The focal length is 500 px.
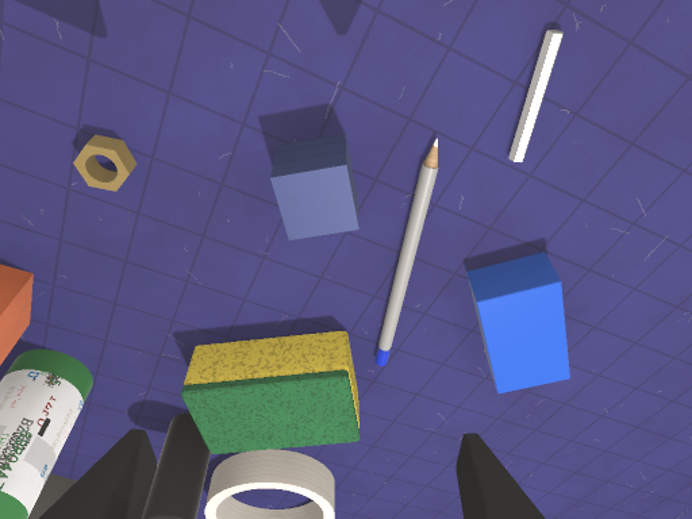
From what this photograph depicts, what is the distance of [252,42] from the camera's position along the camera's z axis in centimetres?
18.6

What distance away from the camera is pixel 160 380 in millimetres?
300

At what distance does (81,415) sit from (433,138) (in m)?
0.278

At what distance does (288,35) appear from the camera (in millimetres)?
185

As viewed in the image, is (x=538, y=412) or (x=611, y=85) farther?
(x=538, y=412)

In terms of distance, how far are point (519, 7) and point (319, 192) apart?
0.099 m

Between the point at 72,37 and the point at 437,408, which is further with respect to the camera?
the point at 437,408

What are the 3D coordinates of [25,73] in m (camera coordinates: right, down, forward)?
(-0.124, -0.072, 0.192)

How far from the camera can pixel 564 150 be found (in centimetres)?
21.4

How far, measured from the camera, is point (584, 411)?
32.4 cm

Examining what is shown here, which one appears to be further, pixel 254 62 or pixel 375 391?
pixel 375 391

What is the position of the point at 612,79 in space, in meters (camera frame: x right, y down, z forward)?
(0.105, -0.071, 0.196)

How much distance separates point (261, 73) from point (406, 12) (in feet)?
0.192

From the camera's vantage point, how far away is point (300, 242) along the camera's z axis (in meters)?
0.241

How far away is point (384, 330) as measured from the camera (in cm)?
26.9

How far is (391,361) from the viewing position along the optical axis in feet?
0.961

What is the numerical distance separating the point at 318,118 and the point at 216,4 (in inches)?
2.15
